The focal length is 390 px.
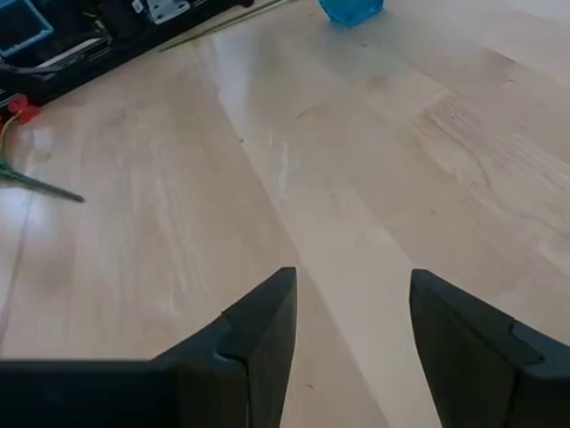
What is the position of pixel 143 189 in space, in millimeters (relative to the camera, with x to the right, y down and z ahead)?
(-108, -19, 307)

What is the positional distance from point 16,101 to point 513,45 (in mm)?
553

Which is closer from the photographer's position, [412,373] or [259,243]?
[412,373]

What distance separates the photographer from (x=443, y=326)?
3.13 inches

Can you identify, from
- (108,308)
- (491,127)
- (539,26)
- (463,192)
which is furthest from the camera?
(539,26)

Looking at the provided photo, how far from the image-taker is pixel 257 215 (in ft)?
0.789

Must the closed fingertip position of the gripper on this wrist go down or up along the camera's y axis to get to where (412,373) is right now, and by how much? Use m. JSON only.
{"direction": "down", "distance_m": 0.045}

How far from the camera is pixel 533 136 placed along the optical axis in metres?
0.199

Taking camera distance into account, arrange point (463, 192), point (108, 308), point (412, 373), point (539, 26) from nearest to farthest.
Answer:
point (412, 373), point (463, 192), point (108, 308), point (539, 26)

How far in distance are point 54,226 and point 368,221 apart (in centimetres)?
25.4

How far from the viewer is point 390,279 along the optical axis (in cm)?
17.9

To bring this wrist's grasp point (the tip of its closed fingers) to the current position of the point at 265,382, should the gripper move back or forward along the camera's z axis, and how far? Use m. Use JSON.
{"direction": "back", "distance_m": 0.039}

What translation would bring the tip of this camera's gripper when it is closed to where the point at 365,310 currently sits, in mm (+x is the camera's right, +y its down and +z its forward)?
(16, 25, 66)

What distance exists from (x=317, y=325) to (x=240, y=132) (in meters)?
0.182

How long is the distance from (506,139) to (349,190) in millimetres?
93

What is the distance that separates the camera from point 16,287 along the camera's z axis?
284mm

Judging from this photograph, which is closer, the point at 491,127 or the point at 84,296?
the point at 491,127

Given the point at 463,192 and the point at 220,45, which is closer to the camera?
the point at 463,192

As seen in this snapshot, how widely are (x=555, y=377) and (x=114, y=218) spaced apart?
29.6 centimetres

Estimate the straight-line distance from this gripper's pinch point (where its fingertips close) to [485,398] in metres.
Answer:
0.048

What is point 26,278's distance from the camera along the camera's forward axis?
0.285 m

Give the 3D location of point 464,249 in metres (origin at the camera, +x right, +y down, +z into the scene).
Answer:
(0.085, 0.016, 0.173)

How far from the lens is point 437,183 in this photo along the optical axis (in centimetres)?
20.4

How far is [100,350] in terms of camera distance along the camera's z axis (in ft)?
0.714

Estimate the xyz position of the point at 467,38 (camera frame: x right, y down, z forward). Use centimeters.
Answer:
(13.9, -13.4, 28.0)

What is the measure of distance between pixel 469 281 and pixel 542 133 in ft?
0.333

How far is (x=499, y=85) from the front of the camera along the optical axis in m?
0.236
